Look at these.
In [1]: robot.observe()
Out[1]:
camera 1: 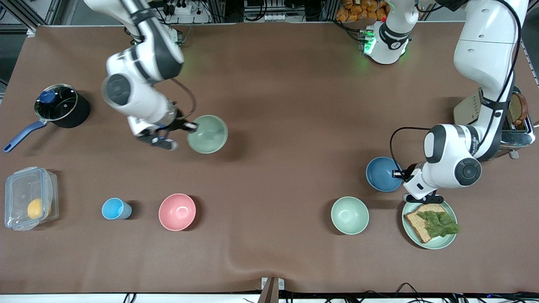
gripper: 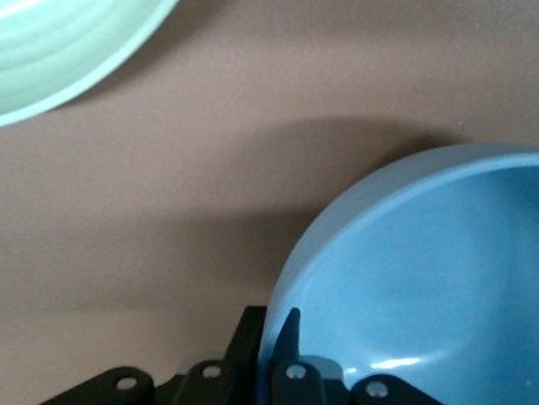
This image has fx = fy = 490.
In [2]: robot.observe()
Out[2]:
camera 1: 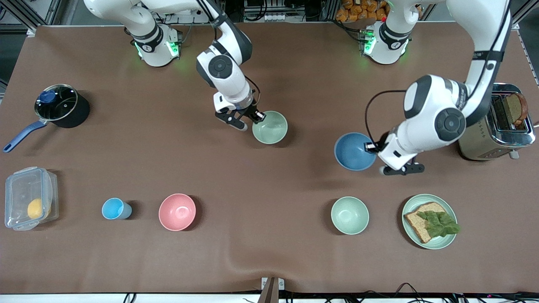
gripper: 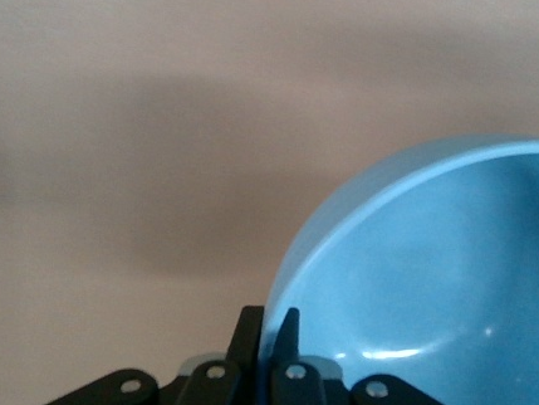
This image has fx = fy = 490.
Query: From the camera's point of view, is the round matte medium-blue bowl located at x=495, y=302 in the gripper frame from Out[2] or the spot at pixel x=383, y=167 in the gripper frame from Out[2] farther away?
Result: round matte medium-blue bowl located at x=495, y=302 in the gripper frame from Out[2]
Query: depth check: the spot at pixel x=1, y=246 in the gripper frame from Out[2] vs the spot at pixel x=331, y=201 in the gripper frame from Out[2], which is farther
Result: spot at pixel x=1, y=246 in the gripper frame from Out[2]
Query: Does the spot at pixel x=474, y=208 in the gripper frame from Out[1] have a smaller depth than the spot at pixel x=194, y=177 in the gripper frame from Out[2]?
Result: yes
